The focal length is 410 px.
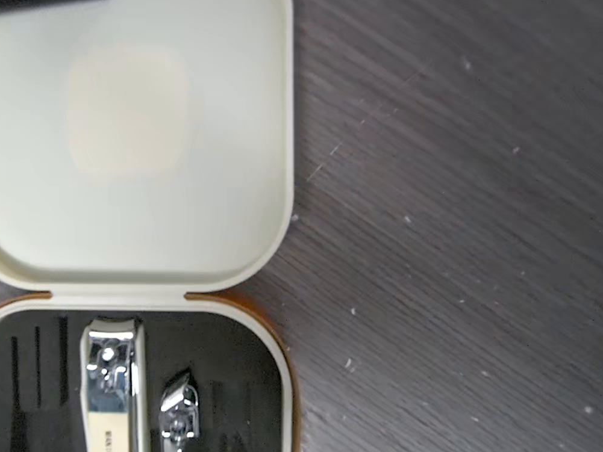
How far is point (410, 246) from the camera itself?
5.68 inches

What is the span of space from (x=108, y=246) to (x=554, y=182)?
5.85 inches

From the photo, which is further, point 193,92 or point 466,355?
point 466,355

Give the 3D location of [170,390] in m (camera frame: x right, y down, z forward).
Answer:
(-0.044, 0.051, 0.130)

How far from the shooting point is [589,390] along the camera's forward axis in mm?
156

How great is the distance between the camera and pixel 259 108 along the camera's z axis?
133 millimetres

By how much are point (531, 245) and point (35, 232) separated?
0.166 metres

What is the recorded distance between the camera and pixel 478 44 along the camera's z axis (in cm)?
14.2

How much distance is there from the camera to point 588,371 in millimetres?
155

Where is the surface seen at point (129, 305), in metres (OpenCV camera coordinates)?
(-0.057, 0.024, 0.125)

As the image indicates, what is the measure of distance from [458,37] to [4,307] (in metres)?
0.172

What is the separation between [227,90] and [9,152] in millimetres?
77

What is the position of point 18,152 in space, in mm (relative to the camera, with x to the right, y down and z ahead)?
(-96, -23, 123)

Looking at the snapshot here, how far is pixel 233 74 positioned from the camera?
13.1 cm

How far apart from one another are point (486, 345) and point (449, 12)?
103 millimetres

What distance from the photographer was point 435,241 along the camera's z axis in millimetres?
145

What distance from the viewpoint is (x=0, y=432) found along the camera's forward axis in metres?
0.125

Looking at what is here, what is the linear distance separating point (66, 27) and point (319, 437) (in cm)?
15.6

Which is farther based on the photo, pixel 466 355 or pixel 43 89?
pixel 466 355

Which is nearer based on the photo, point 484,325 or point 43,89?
point 43,89

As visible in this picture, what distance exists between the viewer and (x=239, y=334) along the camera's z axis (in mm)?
133
